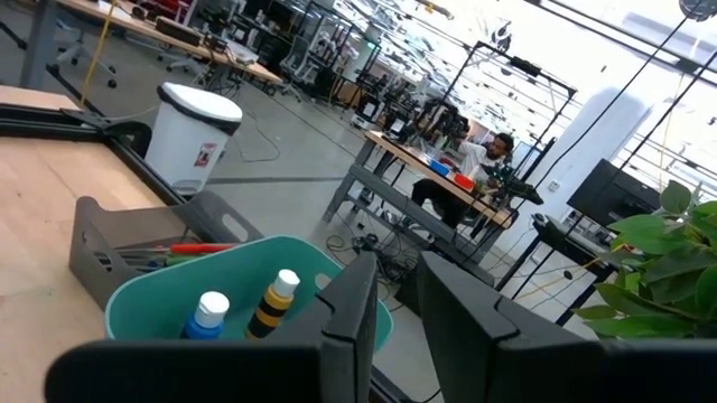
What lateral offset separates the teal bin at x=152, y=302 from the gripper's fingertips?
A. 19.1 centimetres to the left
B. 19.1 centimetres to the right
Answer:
A
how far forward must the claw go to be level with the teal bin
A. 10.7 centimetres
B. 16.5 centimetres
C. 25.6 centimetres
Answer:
B
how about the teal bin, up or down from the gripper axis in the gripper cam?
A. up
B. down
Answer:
B
